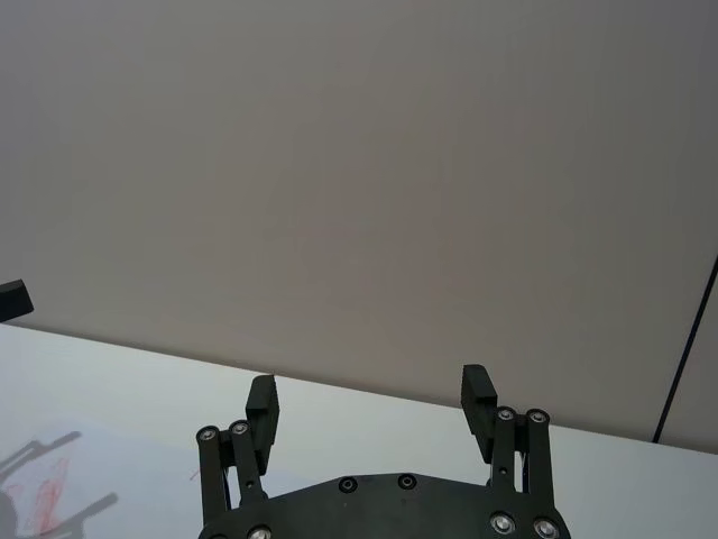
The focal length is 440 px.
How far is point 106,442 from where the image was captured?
36.0 cm

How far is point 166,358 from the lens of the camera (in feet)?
1.49

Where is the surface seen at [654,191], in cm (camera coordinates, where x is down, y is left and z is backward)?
(-6.0, -22.6, -33.7)

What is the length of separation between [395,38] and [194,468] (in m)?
0.37

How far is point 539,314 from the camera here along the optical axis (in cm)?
39.8

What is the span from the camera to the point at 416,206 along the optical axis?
38.4 centimetres

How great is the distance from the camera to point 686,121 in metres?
0.32

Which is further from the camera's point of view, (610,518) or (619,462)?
(619,462)

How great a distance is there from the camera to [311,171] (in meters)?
0.39

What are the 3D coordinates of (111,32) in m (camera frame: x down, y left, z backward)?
(-0.210, 0.221, -0.386)

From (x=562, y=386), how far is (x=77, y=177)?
0.53 m

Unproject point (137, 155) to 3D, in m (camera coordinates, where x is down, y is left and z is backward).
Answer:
(-0.112, 0.219, -0.429)

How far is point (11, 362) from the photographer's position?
0.44 metres

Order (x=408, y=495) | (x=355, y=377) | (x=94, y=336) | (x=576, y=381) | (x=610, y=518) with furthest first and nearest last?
(x=94, y=336)
(x=355, y=377)
(x=576, y=381)
(x=610, y=518)
(x=408, y=495)

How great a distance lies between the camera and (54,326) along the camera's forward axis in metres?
0.54

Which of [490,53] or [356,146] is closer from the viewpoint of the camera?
[490,53]

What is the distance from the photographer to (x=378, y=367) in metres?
0.46

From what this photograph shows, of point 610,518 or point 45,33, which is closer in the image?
point 610,518

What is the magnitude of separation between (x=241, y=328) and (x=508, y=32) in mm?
373

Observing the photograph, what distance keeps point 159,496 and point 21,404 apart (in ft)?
0.58

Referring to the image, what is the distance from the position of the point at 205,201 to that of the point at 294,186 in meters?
0.10

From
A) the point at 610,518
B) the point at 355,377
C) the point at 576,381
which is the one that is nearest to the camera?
the point at 610,518

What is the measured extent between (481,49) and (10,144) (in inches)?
18.66
